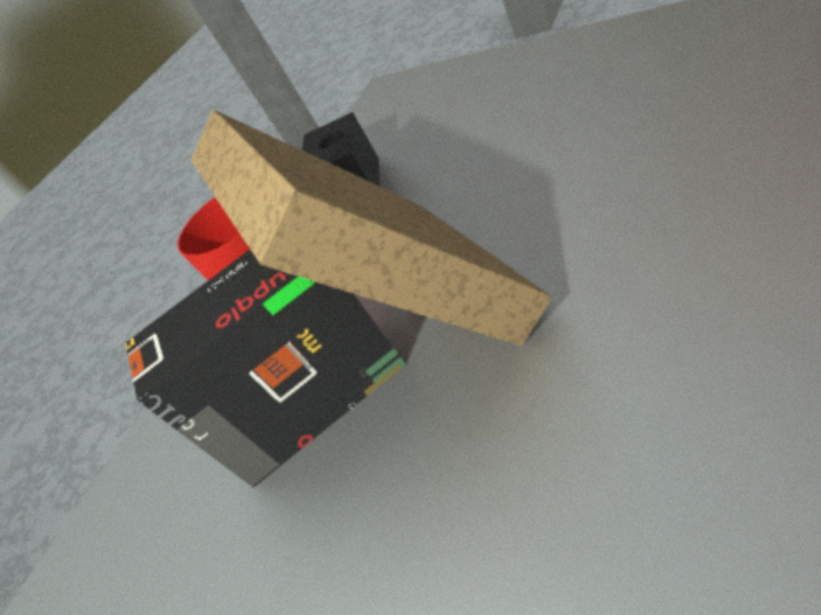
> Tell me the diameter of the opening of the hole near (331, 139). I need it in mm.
23 mm
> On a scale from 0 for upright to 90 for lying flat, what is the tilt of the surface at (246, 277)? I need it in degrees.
90 deg
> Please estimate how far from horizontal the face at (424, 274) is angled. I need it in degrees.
90 deg
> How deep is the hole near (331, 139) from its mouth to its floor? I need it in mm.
7 mm
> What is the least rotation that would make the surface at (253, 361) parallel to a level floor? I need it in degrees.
90 deg
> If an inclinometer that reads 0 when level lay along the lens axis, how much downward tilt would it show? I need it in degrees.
41 deg
